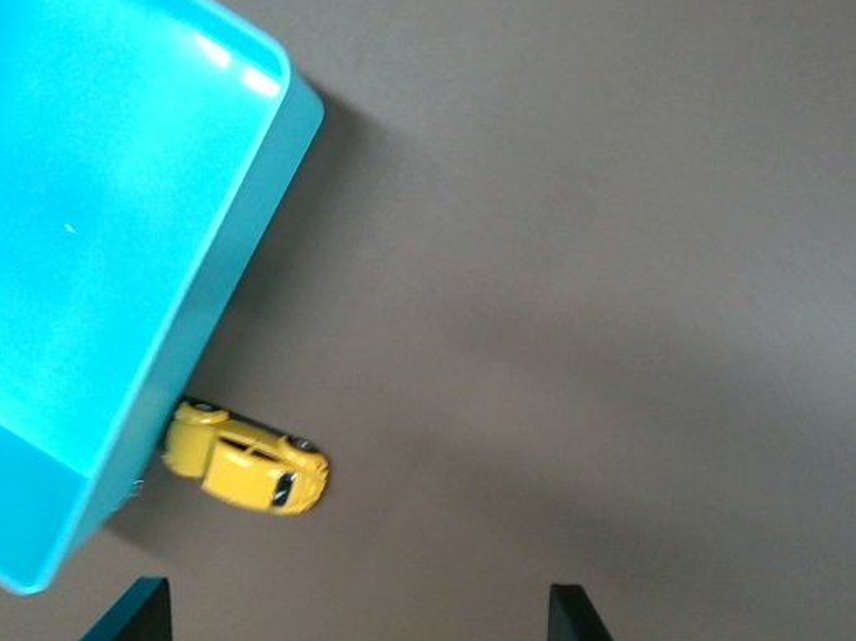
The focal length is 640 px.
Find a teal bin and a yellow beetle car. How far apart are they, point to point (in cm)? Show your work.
Teal bin: pixel (50, 222), depth ≈ 40.7 cm
Yellow beetle car: pixel (249, 464), depth ≈ 39.6 cm
Offset across the image ≈ 20.1 cm
Depth offset = 40.7 - 39.6 = 1.1 cm
Total distance = √(offset across the image² + depth offset²) = √(20.1² + 1.1²) = 20.1 cm
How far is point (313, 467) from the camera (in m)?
0.411
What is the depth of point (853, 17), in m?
0.323
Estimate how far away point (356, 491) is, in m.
0.428
